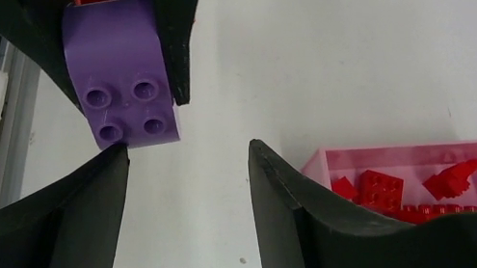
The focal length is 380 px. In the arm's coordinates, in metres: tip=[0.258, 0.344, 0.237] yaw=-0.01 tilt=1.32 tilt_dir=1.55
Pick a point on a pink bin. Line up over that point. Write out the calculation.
Pink bin: at (414, 165)
Spot straight below the gripper: (193, 225)
Error right in the picture ≈ 0.205 m
Error up in the picture ≈ 0.048 m
Picture right, in the arm's axes = (cos(yaw), sin(yaw)) = (cos(-0.01), sin(-0.01)) = (1.000, -0.010)
Picture up, in the arm's axes = (-sin(yaw), cos(yaw)) = (0.010, 1.000)
Move = error right × picture right + error up × picture up = 0.205 × (1.000, -0.010) + 0.048 × (0.010, 1.000) = (0.205, 0.046) m
Target = tip + move = (0.258, 0.344) + (0.205, 0.046) = (0.463, 0.390) m
Distance to move = √(0.205² + 0.046²) = 0.210 m
Lined up to begin with (within 0.02 m)? 0.210 ≥ 0.02, so no
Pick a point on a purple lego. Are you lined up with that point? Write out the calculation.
Purple lego: at (113, 47)
Spot straight below the gripper: (193, 225)
Error right in the picture ≈ -0.024 m
Error up in the picture ≈ 0.023 m
Picture right, in the arm's axes = (cos(yaw), sin(yaw)) = (cos(-0.01), sin(-0.01)) = (1.000, -0.010)
Picture up, in the arm's axes = (-sin(yaw), cos(yaw)) = (0.010, 1.000)
Move = error right × picture right + error up × picture up = -0.024 × (1.000, -0.010) + 0.023 × (0.010, 1.000) = (-0.024, 0.023) m
Target = tip + move = (0.258, 0.344) + (-0.024, 0.023) = (0.234, 0.367) m
Distance to move = √((-0.024)² + 0.023²) = 0.033 m
Lined up (within 0.02 m)? 0.033 ≥ 0.02, so no
